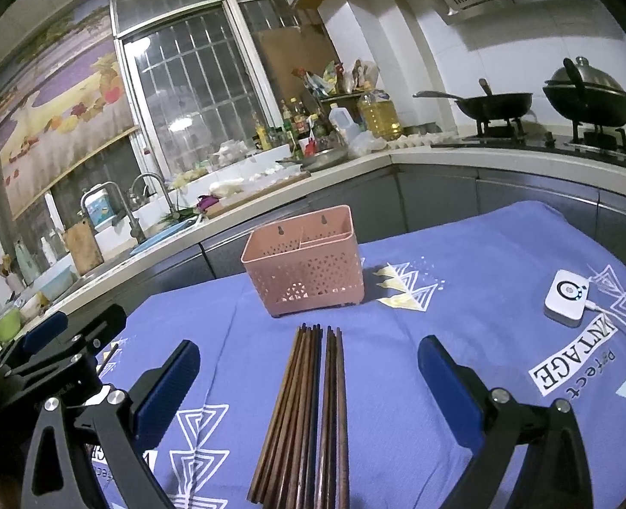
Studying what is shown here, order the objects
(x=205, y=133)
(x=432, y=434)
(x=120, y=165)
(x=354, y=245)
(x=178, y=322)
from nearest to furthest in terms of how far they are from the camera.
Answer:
1. (x=432, y=434)
2. (x=354, y=245)
3. (x=178, y=322)
4. (x=120, y=165)
5. (x=205, y=133)

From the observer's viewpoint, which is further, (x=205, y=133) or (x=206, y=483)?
(x=205, y=133)

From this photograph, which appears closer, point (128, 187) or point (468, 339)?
point (468, 339)

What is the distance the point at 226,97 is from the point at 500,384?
170.5cm

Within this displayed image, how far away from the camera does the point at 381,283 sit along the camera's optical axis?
1.322 feet

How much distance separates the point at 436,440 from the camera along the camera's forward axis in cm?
16.7

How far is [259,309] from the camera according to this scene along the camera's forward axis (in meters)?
0.435

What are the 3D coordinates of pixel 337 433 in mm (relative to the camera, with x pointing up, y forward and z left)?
(-167, 206, -24)

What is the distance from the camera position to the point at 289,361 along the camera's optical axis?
0.999ft

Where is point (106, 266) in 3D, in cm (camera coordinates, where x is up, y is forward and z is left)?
(-4.4, 95.8, 96.1)

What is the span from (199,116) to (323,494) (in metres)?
1.663

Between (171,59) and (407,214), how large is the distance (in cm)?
161.7

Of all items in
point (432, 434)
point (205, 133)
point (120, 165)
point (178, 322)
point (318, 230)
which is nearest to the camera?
point (432, 434)

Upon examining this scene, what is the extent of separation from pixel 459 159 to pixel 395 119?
0.566m

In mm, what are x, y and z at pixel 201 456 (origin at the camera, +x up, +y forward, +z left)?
(-219, 207, 122)

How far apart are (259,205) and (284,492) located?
0.754 meters

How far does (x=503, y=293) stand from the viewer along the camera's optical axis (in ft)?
0.933

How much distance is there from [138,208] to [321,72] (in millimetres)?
1260

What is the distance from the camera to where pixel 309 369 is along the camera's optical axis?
28.4cm

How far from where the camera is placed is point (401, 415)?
0.204 metres

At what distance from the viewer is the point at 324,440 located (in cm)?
20.1

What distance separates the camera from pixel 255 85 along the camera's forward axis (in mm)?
1241

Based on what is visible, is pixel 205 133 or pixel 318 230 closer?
pixel 318 230
